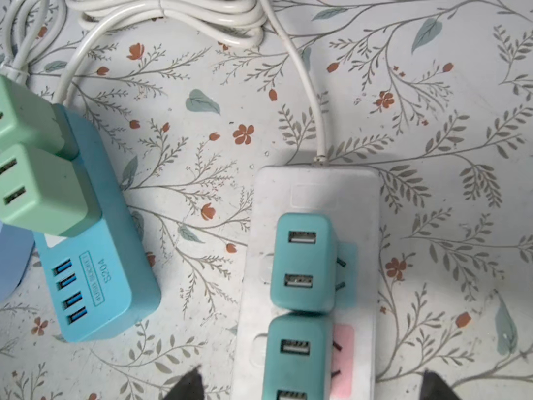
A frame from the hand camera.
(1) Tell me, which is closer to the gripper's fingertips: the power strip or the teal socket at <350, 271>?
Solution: the teal socket
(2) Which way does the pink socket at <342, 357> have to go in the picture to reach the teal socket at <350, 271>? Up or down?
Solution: up
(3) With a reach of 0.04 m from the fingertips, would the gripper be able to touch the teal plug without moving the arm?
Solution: nope
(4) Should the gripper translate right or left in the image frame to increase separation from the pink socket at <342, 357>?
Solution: left
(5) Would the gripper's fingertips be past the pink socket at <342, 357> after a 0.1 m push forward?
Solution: yep
